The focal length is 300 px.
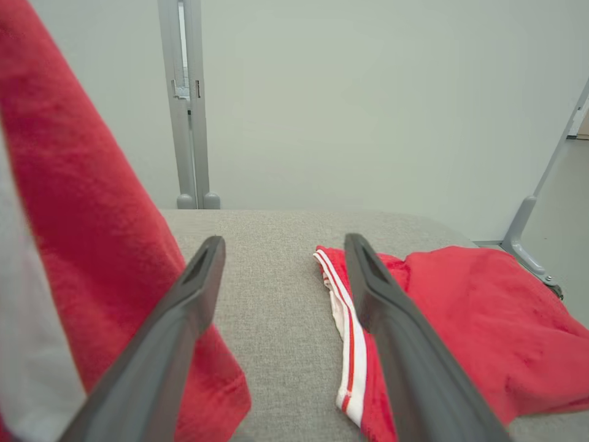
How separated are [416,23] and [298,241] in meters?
0.533

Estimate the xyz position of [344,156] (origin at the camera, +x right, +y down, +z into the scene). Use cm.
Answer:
(11.5, -14.9, 70.6)

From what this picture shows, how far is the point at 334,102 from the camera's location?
645 mm

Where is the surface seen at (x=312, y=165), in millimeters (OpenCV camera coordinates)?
(41, -128, 703)

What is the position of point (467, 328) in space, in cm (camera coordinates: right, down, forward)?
(13.2, 8.2, 23.7)

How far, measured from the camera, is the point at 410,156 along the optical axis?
735mm

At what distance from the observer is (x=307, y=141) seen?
674 mm

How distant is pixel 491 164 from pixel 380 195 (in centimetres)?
28.8

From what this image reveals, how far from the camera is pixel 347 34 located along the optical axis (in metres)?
0.589

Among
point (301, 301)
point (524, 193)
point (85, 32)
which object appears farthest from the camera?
point (524, 193)

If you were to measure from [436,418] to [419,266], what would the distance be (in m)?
0.255

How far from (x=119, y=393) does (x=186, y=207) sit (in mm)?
679

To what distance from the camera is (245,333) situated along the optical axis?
232 mm

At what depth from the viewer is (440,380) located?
2.38 inches

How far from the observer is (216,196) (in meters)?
0.699

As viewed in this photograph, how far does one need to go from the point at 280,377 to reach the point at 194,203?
1.850 feet

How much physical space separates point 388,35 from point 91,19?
21.88 inches

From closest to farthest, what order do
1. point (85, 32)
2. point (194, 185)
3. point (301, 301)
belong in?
point (301, 301)
point (85, 32)
point (194, 185)

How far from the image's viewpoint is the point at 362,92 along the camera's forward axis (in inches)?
25.41

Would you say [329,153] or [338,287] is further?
[329,153]

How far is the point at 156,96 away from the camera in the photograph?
576 millimetres

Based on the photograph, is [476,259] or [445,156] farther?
[445,156]
